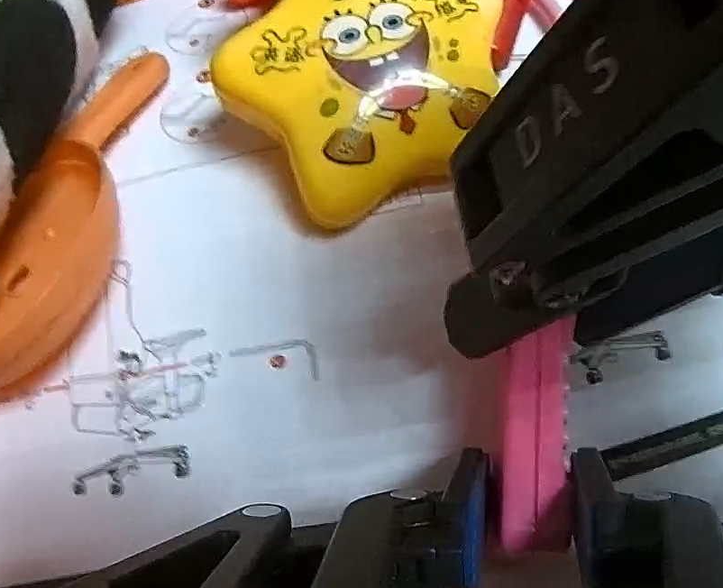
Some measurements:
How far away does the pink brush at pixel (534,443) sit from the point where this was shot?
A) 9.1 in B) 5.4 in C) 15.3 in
B)
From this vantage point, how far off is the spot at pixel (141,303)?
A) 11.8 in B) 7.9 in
B)
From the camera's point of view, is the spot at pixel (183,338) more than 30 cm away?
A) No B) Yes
A)
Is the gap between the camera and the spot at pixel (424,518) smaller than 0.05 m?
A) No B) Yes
A)
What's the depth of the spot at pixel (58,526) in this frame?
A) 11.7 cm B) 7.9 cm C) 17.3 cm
C)
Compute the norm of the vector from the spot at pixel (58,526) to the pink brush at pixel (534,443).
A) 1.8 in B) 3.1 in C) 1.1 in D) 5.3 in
D)
